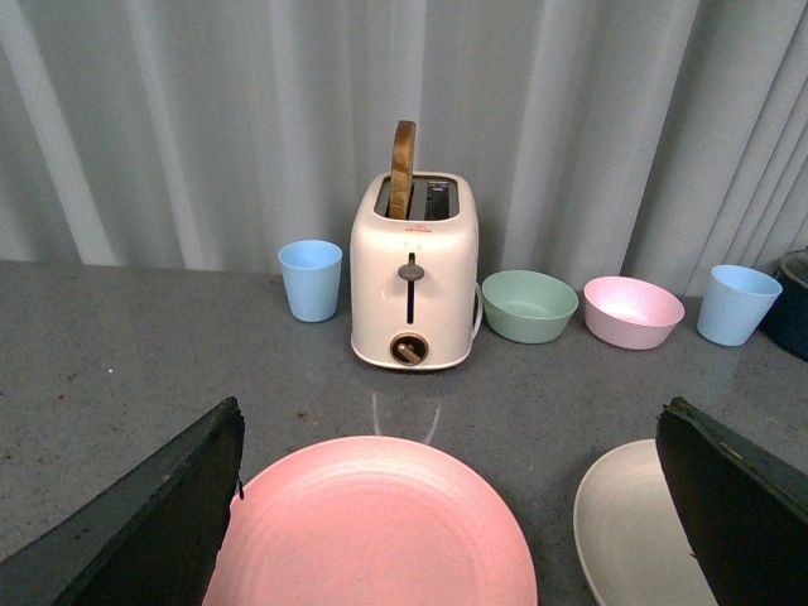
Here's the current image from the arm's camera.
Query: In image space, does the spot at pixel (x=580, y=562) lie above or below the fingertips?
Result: below
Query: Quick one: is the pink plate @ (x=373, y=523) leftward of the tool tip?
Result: yes
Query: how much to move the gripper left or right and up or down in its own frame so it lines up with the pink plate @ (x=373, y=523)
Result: left: 3.2 cm / down: 27.3 cm
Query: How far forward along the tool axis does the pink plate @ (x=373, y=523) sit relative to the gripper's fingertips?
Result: approximately 18.1 cm
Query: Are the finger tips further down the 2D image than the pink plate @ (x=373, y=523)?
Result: no
